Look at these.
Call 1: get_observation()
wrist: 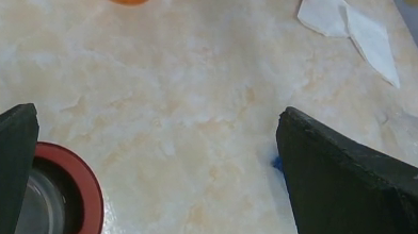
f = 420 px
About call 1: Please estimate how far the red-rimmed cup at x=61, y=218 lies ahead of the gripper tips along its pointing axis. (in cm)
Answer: 1.8 centimetres
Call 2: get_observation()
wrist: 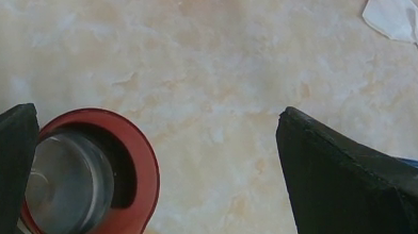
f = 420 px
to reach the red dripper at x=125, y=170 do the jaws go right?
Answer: nope
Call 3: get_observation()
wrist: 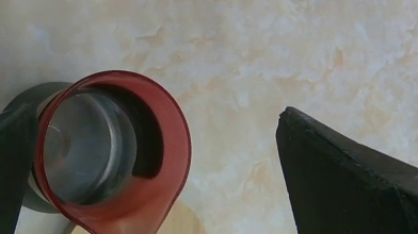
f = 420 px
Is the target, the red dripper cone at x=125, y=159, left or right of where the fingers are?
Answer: left
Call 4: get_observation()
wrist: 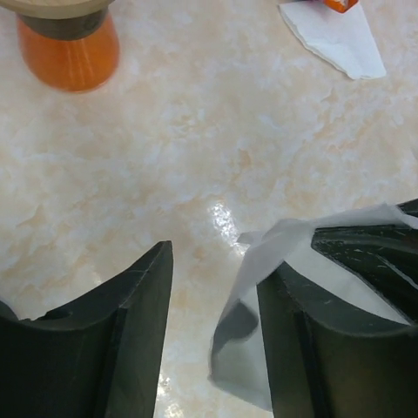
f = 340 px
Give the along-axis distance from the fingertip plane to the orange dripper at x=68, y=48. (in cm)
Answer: 18.8 centimetres
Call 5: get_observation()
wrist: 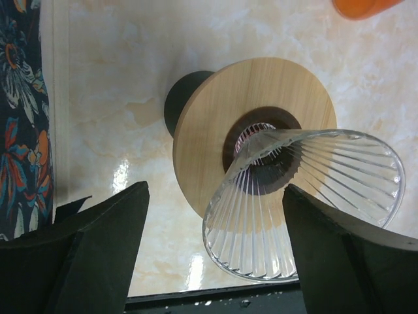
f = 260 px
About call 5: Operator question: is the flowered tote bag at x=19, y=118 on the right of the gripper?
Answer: nope
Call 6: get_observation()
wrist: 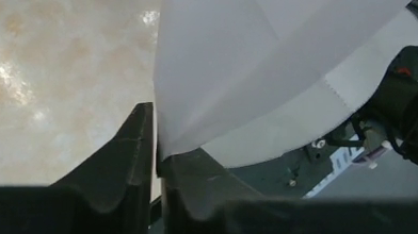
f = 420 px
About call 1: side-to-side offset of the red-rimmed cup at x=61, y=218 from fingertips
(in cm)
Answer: left by 6.1 centimetres
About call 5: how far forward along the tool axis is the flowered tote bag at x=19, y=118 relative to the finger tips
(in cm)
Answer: 3.3 centimetres
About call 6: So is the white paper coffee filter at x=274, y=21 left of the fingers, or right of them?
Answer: right
